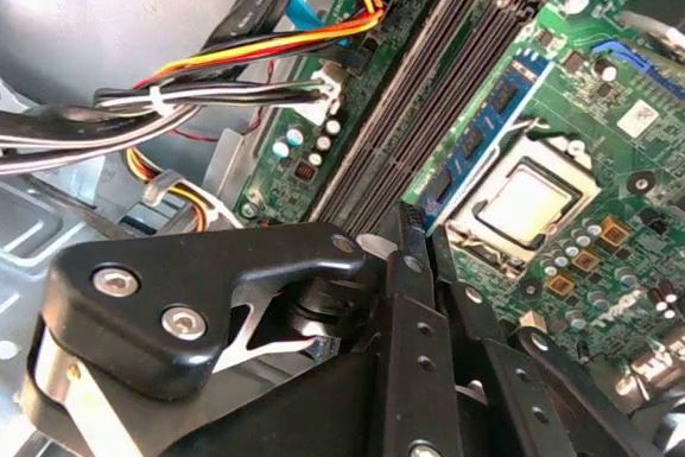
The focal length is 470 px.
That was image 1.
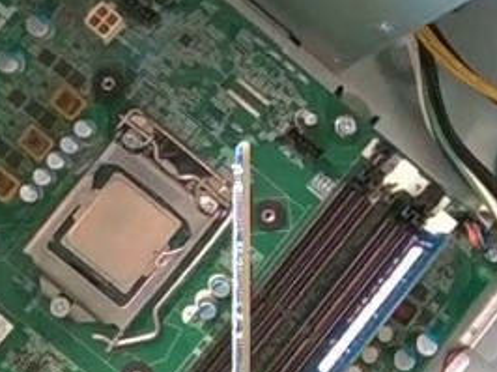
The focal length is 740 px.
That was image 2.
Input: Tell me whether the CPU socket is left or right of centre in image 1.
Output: right
